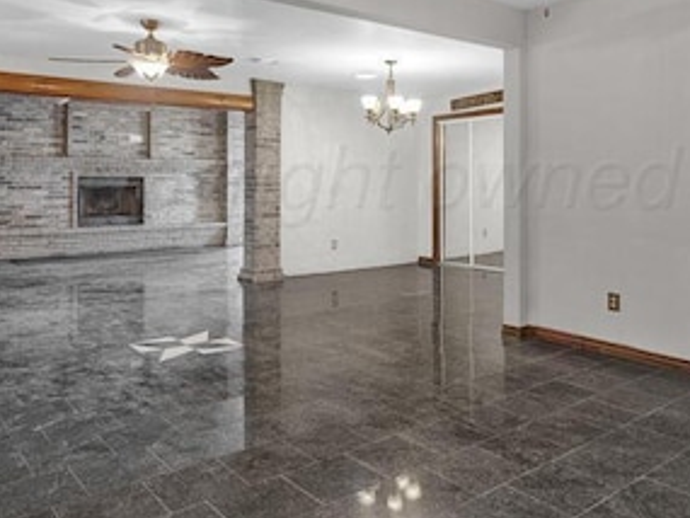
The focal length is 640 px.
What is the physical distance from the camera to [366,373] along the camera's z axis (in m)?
4.18

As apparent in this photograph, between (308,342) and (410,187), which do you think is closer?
(308,342)

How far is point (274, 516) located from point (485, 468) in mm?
912

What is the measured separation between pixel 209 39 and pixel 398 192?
174 inches

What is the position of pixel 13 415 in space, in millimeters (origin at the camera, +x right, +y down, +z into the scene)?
(-1697, 777, 3542)

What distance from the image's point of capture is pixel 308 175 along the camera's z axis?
8.76m

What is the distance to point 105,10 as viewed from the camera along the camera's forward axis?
4.85m

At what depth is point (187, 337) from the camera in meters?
5.19

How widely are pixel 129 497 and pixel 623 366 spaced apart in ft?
10.0

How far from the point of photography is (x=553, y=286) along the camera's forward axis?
15.7 ft

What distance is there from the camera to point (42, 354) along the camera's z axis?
4722 millimetres

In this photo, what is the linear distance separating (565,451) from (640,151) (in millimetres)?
2181

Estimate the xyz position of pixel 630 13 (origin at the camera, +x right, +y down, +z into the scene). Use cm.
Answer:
(192, -165, 403)

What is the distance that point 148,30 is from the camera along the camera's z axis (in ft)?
16.9

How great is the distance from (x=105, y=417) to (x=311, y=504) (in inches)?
57.4

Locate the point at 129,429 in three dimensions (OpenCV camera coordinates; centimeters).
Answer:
(-104, 81, 333)

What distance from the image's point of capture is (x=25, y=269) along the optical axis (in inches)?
355

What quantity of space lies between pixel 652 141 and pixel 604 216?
0.61 metres

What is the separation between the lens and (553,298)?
478 cm

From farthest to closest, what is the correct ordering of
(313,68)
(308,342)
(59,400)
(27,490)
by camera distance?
1. (313,68)
2. (308,342)
3. (59,400)
4. (27,490)

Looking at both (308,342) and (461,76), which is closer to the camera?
(308,342)

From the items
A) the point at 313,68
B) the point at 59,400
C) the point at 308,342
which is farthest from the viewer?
the point at 313,68

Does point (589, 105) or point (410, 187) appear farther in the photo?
point (410, 187)
